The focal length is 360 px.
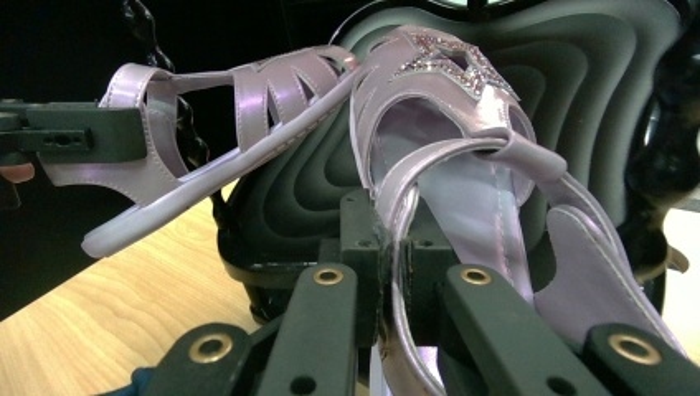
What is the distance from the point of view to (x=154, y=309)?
1.218 feet

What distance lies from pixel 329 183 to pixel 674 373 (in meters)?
0.236

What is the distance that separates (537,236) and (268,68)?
169mm

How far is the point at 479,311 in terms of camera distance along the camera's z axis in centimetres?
6.1

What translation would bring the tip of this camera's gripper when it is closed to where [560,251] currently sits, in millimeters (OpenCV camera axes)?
(60, 11, 3)

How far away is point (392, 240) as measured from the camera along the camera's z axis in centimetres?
9.1

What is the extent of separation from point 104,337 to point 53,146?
0.282m

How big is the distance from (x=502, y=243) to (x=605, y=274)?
0.030 m

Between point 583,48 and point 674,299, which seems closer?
point 583,48

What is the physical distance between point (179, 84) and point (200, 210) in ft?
1.182

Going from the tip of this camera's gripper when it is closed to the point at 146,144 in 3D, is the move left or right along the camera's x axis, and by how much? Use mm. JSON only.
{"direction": "left", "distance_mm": 101}

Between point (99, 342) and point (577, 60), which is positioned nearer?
point (577, 60)

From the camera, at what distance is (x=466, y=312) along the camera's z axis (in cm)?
6.2

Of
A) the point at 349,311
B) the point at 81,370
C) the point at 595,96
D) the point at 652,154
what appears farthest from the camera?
the point at 81,370

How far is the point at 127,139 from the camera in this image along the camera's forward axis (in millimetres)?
157

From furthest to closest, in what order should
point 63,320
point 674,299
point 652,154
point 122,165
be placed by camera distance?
point 63,320
point 674,299
point 122,165
point 652,154

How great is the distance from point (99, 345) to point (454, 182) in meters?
0.378

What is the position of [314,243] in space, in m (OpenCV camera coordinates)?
(-0.024, 0.032, 0.246)

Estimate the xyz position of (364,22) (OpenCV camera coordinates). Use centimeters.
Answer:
(1.5, -17.6, 36.0)

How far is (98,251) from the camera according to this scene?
18.6 cm

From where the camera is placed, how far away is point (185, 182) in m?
0.178

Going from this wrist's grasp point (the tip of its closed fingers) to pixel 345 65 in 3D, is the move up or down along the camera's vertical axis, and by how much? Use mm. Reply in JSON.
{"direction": "up", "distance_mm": 76}

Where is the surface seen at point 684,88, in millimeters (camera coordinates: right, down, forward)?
(77, -25, 82)

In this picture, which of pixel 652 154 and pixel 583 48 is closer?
pixel 652 154

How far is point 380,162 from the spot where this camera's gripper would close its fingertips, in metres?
0.030

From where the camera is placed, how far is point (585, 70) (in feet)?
0.756

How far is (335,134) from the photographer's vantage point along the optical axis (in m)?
0.304
